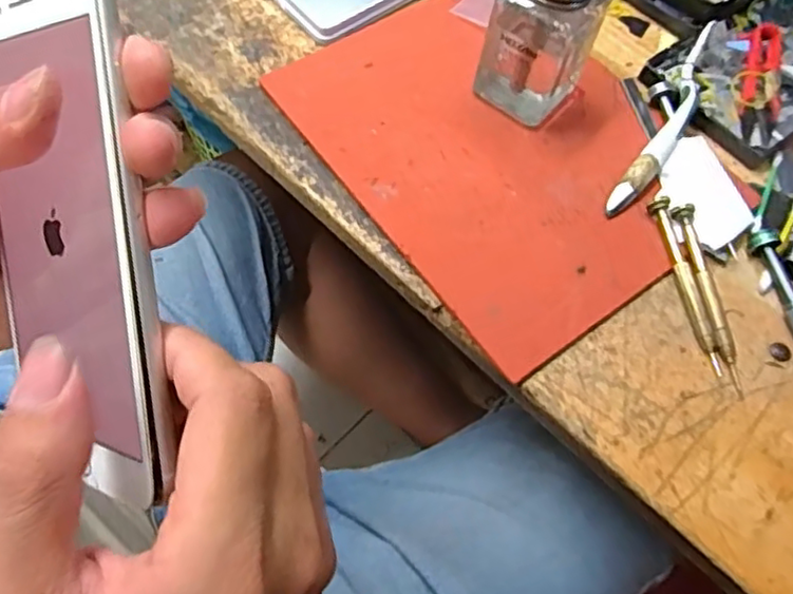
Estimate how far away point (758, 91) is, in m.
0.450
